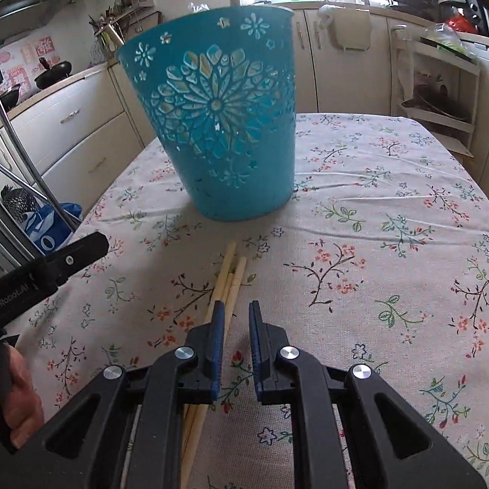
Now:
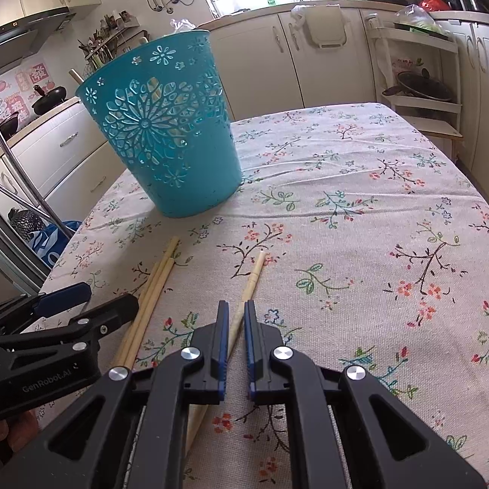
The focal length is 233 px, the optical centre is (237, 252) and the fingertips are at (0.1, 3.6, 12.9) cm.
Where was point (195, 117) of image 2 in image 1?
[274, 110]
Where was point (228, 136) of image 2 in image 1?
[294, 137]
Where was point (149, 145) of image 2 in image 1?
[214, 132]
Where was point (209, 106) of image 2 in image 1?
[288, 100]
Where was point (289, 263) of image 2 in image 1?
[368, 292]
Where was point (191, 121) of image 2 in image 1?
[269, 114]
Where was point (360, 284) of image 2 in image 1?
[431, 318]
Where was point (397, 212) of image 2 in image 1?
[451, 245]
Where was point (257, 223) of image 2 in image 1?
[325, 242]
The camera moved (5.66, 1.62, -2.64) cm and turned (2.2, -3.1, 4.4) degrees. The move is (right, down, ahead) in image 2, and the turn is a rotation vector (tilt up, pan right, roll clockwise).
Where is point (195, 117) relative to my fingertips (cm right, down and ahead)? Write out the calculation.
Same point in image 1: (274, 110)
Lens distortion: too large to triangulate
Depth: about 15.7 cm
Right of the camera: about -3.2 cm
Down from the camera: about -10.5 cm
Offset = (right, down, depth) - fingertips = (-3.2, -10.5, 15.7) - (0.1, 3.6, 12.9) = (-3.3, -14.1, 2.8) cm
Is that point where the fingertips would close? no
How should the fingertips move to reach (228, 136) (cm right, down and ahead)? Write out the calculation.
Same point in image 1: (294, 137)
Lens distortion: too large to triangulate
Depth: about 19.5 cm
Right of the camera: about -0.8 cm
Down from the camera: about -10.6 cm
Offset = (right, down, depth) - fingertips = (-0.8, -10.6, 19.5) - (0.1, 3.6, 12.9) = (-0.9, -14.2, 6.6) cm
Is that point where the fingertips would close? no
